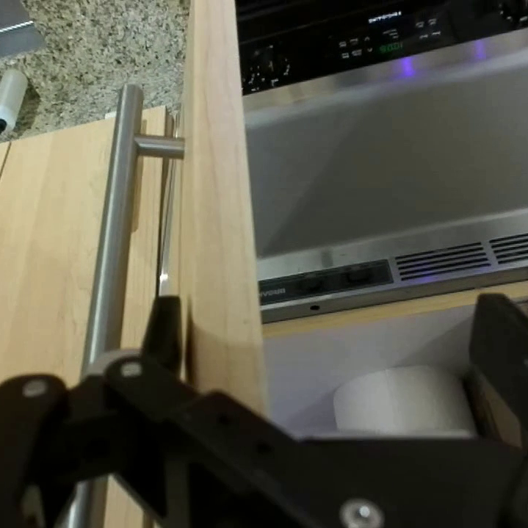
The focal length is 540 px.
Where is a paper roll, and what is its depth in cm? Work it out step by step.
Pixel: (404, 399)
Edge pixels: (333, 402), (467, 402)
Apparent size = 467 - 333 = 134 px
True size ≈ 14.9 cm
Depth = focal length · true size / apparent size = 540 · 14.9 / 134 = 60.0 cm
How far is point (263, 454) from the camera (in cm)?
8.3
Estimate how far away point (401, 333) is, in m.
0.545
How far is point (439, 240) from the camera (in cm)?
52.9
